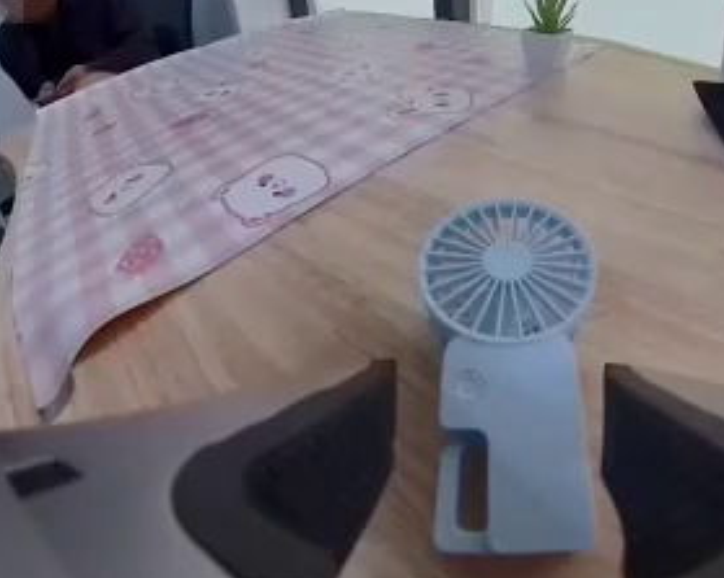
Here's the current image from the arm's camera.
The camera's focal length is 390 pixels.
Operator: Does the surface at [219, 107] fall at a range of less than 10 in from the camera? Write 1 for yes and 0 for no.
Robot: 0
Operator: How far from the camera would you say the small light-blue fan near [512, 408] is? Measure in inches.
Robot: 4.6 in
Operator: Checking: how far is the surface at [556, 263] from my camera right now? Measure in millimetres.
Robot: 141 mm
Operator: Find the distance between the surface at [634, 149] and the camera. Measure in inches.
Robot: 9.4 in
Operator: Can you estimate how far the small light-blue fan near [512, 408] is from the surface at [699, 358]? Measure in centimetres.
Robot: 9.6 cm
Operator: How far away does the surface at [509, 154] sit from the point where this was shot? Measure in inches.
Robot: 10.6 in
